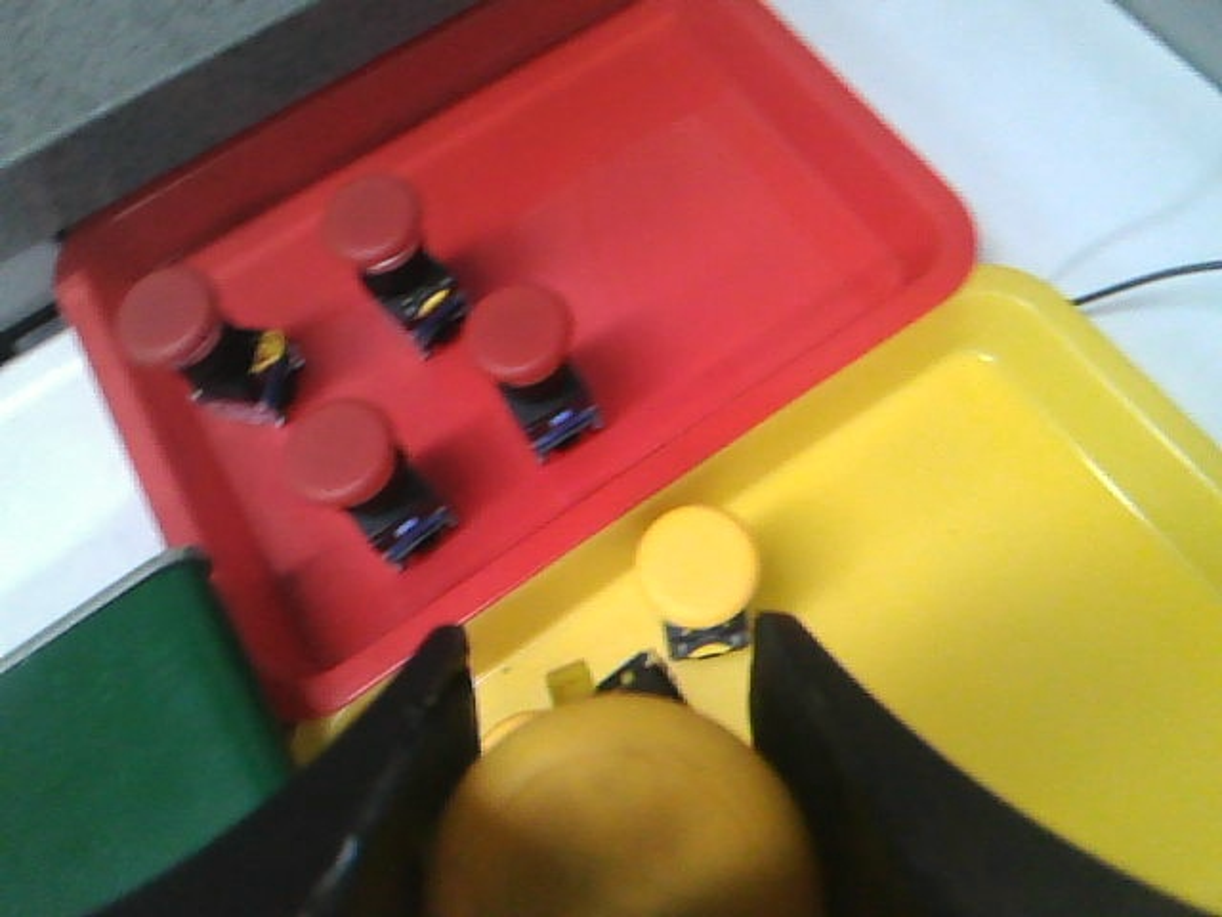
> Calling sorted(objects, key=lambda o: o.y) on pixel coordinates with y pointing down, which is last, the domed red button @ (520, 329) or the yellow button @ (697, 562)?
The yellow button.
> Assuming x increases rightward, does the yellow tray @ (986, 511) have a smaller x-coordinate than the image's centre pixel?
No.
